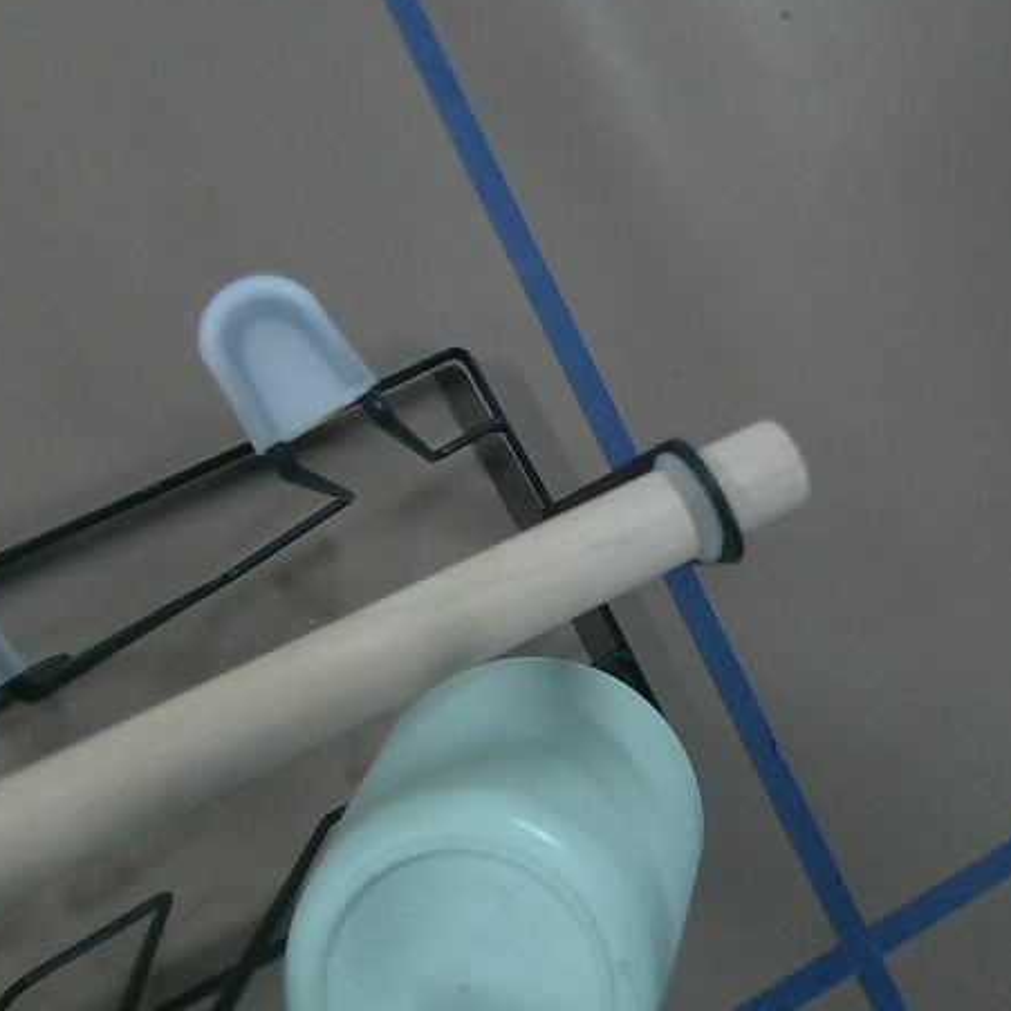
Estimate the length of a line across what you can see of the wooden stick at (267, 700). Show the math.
Actual size ≈ 1.3 cm
Opposite edges: (249, 662), (294, 755)
Size in pixels = √((294 - 249)² + (755 - 662)²) = 103 px
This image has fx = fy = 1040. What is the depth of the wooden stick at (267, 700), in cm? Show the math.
Depth = focal length · actual size / size in pixels = 1040 · 1.3 / 103 = 13.1 cm
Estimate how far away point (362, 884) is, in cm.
15.5
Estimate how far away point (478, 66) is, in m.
0.338
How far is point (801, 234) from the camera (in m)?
0.348
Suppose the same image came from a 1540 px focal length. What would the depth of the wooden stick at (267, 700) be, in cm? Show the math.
Depth = focal length · actual size / size in pixels = 1540 · 1.3 / 103 = 19.4 cm
